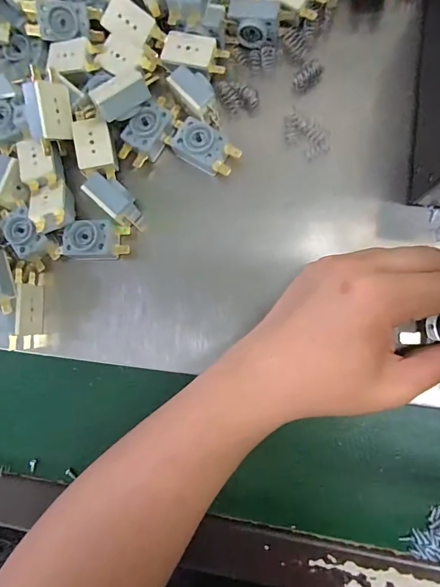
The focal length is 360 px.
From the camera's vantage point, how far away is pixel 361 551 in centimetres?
25.6

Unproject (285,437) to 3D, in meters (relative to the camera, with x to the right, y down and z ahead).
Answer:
(0.050, 0.109, 0.279)

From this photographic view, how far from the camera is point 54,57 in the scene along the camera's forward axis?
285mm

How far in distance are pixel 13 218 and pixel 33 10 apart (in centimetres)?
16.4

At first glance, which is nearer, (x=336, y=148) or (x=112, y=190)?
(x=112, y=190)

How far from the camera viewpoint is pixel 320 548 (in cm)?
25.9

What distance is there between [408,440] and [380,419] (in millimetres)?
23

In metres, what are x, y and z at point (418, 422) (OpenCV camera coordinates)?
(0.138, 0.089, 0.256)

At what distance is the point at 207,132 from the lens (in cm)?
26.2

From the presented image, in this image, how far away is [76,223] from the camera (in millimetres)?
264

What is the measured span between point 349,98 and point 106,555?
0.36 metres

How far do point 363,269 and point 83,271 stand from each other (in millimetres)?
205

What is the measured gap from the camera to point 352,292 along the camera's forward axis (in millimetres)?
178

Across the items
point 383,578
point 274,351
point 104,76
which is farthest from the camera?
point 104,76

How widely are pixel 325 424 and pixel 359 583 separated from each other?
0.10 meters

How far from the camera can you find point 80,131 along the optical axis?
271 mm

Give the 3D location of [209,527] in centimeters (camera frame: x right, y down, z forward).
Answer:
(-0.7, 16.6, 26.3)

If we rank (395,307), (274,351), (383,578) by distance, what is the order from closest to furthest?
1. (395,307)
2. (274,351)
3. (383,578)

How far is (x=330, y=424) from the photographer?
0.880 ft

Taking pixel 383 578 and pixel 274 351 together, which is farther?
pixel 383 578

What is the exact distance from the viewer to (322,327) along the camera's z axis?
18.6 cm

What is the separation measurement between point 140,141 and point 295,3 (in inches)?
5.97
